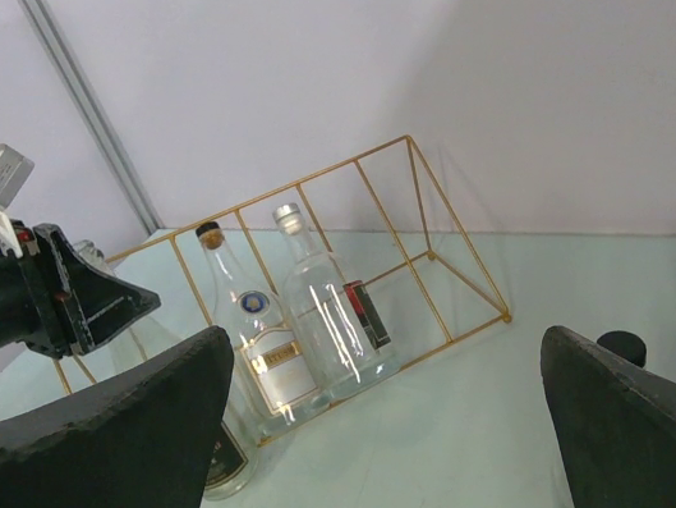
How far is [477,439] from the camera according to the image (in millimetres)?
578

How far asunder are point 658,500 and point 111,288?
0.45m

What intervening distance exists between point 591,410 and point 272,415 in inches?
20.45

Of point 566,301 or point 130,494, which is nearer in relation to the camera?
point 130,494

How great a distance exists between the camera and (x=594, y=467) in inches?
4.12

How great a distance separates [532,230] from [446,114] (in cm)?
23.5

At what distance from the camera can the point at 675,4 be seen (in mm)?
620

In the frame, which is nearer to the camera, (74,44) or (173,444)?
(173,444)

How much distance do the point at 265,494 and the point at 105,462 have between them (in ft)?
1.84

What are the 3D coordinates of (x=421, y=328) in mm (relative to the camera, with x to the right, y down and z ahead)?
(115, 102, 746)

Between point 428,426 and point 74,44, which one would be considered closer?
point 428,426

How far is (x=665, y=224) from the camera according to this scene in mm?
775

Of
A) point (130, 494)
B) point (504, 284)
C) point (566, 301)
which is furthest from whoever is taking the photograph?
point (504, 284)

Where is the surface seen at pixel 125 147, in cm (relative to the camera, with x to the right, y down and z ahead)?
(-41.6, -20.9, 113.3)

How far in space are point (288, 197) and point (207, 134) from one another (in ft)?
0.59

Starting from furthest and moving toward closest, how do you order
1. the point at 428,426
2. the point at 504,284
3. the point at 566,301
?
1. the point at 504,284
2. the point at 566,301
3. the point at 428,426

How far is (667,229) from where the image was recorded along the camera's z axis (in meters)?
0.78

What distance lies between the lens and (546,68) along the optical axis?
721 millimetres

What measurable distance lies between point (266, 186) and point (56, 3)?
462 millimetres

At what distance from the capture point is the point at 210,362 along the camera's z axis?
135 mm

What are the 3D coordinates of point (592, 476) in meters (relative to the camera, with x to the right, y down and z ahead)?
(0.052, 0.045, 0.106)

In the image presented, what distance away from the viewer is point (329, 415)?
662 millimetres

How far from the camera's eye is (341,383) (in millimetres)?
614
